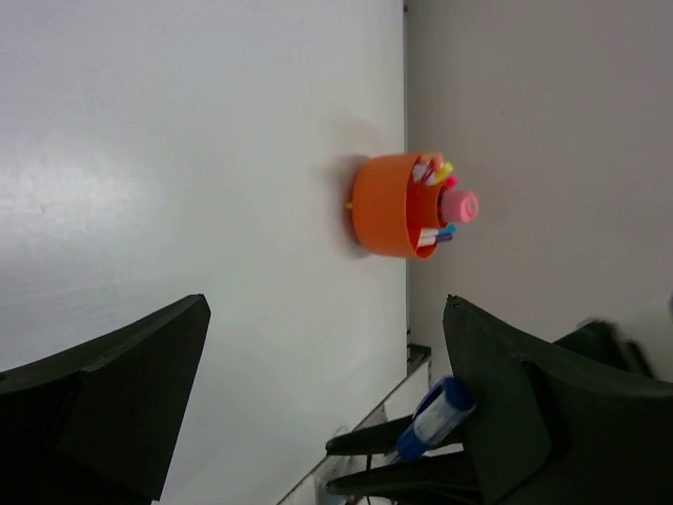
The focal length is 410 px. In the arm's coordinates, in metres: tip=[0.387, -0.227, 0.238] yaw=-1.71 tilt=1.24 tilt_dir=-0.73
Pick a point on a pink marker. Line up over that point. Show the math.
Pink marker: pixel (459, 207)
Spot straight below the gripper: (43, 290)
Offset right in the image ≈ 0.405 m
Offset up in the image ≈ 0.087 m
Image right, in the arm's axes = (cos(yaw), sin(yaw)) = (cos(-1.71), sin(-1.71)) = (-0.139, -0.990)
Image up, in the arm's axes = (-sin(yaw), cos(yaw)) = (0.990, -0.139)
Move = offset right × image right + offset up × image up = 0.405 × (-0.139, -0.990) + 0.087 × (0.990, -0.139) = (0.030, -0.413) m
Goal = tip + move = (0.387, -0.227) + (0.030, -0.413) = (0.417, -0.640) m
Distance to move = √(0.030² + (-0.413)²) = 0.414 m
Already lined up (within 0.02 m)? 0.414 ≥ 0.02, so no
